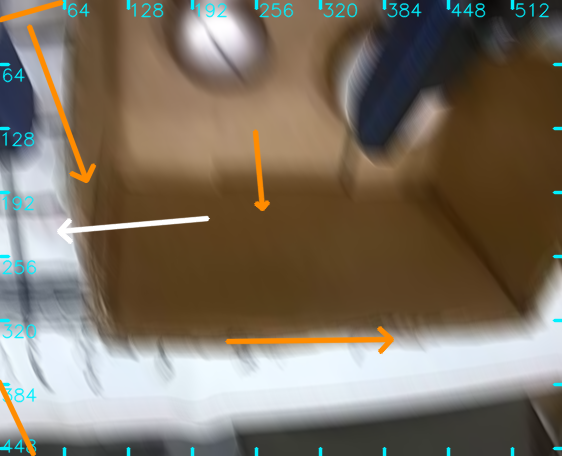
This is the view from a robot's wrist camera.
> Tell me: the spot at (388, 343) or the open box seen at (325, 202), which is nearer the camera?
The open box seen at (325, 202) is closer.
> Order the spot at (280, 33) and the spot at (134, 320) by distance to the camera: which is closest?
The spot at (134, 320), it seems.
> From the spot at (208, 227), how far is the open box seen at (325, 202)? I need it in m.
roughly 0.085 m
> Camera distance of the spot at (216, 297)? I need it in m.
It's roughly 0.243 m from the lens.
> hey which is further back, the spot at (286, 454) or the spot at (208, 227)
The more distant is the spot at (286, 454).
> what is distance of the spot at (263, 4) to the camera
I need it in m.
Roughly 0.289 m.
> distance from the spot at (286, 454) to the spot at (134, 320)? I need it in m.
Around 0.356 m.
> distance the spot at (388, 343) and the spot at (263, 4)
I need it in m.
~0.329 m
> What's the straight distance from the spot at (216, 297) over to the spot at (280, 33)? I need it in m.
approx 0.162 m
